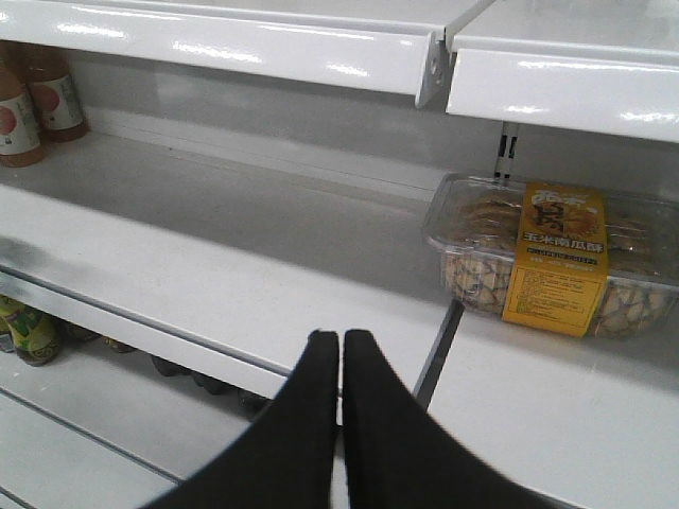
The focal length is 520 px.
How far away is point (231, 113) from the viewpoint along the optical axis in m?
0.774

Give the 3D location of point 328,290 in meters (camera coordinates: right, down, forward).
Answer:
(-0.014, 0.056, 0.560)

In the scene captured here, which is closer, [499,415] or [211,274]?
[499,415]

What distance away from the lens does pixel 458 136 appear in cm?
64.1

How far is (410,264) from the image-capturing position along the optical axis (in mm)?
594

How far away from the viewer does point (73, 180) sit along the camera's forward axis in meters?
0.794

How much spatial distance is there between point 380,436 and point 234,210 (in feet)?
2.134

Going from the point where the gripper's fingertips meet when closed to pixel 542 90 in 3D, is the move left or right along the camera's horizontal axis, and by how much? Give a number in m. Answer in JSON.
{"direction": "right", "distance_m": 0.084}

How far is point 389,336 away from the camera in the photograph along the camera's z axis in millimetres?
499

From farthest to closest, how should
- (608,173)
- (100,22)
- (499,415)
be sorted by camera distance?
(608,173) → (499,415) → (100,22)

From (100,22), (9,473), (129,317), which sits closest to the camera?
(100,22)

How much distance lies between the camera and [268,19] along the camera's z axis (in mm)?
296

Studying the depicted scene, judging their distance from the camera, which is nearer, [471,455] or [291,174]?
[471,455]

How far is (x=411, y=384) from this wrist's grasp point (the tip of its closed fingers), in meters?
0.350

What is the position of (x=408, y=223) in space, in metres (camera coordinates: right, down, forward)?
(0.086, -0.019, 0.666)

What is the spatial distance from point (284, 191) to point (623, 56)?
0.566 meters

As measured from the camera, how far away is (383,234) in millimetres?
646

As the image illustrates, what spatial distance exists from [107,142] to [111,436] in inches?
18.91

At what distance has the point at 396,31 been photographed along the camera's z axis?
0.883 feet

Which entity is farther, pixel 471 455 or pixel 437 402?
pixel 437 402

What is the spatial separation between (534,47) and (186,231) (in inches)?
20.75

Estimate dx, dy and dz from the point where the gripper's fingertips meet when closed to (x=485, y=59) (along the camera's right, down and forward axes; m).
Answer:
(0.062, -0.107, 0.107)

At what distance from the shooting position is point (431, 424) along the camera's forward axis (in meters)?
0.080

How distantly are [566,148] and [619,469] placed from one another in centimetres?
34.6

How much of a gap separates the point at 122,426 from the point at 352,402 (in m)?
0.782

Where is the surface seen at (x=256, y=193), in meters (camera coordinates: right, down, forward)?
(-0.120, -0.063, 0.742)

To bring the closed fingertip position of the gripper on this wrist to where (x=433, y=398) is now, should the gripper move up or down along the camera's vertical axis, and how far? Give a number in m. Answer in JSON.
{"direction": "down", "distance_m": 0.103}
